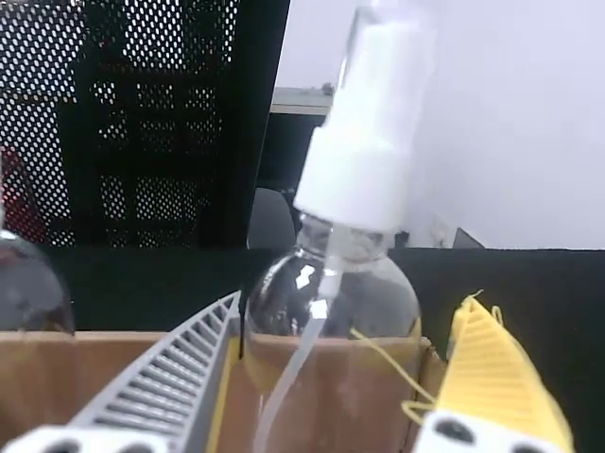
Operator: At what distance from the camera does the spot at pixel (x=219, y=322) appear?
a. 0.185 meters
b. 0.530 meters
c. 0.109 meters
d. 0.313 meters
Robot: c
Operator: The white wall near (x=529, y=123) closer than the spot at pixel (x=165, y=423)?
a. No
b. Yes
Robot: a
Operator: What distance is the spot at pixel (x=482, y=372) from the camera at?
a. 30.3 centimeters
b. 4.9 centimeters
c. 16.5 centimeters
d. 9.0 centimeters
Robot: d
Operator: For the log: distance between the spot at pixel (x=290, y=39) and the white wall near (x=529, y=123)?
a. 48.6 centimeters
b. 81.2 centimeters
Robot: b
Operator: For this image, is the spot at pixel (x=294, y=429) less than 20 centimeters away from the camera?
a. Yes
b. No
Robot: a
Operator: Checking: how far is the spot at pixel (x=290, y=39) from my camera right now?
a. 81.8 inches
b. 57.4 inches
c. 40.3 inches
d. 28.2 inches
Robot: b
